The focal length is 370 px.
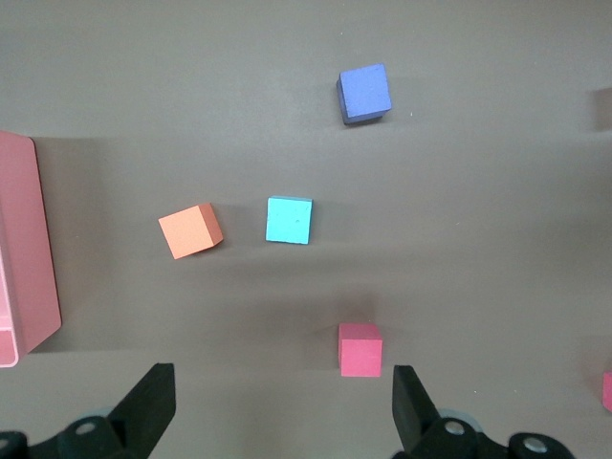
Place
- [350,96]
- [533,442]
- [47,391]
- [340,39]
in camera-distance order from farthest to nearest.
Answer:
[47,391] → [340,39] → [350,96] → [533,442]

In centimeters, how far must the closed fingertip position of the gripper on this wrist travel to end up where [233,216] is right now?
42.3

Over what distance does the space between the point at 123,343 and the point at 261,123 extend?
41.6 centimetres

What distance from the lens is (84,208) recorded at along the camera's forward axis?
563 millimetres

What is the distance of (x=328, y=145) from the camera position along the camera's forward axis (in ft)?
1.797

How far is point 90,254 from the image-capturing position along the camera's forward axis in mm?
575

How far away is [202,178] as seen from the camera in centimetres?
55.6

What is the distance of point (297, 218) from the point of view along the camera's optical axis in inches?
20.00

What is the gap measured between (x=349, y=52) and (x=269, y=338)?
1.477 ft

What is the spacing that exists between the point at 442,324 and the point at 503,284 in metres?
0.115

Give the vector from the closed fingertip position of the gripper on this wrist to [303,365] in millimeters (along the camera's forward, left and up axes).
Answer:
(441, -2, -154)

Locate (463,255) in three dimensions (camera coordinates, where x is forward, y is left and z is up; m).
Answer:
(0.575, -0.240, -0.035)

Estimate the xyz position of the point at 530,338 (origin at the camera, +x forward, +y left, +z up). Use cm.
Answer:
(59.7, -36.0, -17.0)

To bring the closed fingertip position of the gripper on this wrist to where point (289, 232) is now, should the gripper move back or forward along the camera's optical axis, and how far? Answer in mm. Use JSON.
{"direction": "forward", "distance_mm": 346}

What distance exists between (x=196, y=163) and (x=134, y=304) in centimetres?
24.8

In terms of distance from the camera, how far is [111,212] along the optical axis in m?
0.564

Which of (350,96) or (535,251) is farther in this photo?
(535,251)

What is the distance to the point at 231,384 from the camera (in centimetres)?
61.1

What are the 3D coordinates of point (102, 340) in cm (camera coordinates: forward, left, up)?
(59.9, 33.6, -17.5)

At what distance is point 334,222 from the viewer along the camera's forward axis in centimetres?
56.6

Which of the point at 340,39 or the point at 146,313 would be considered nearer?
the point at 340,39

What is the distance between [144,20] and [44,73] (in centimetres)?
16.6

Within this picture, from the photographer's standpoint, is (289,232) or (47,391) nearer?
(289,232)

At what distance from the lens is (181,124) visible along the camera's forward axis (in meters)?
0.543

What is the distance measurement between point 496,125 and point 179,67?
47.0 centimetres

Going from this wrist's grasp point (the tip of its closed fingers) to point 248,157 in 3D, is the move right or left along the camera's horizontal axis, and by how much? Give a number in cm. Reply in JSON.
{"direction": "left", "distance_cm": 8.0}

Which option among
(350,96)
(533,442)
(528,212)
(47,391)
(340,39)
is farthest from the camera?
(47,391)
